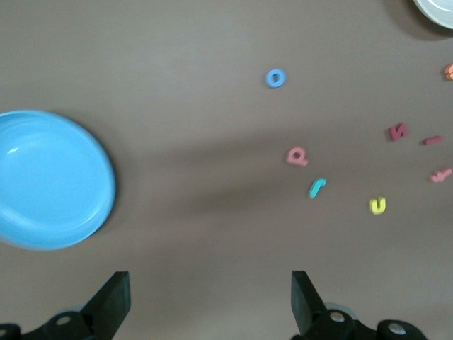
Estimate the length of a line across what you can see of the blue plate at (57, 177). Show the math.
Real size ≈ 19.2 cm
Edge pixels: (57, 115), (57, 248)
Size in pixels = 248 − 115 = 133 px
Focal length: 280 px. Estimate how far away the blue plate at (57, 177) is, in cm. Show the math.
Depth = focal length × real size / size in pixels = 280 × 19.2 / 133 = 40.4 cm
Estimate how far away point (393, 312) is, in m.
0.519
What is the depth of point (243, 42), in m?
0.376
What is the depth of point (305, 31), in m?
0.379
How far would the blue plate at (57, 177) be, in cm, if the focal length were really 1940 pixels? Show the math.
Depth = focal length × real size / size in pixels = 1940 × 19.2 / 133 = 280.1 cm
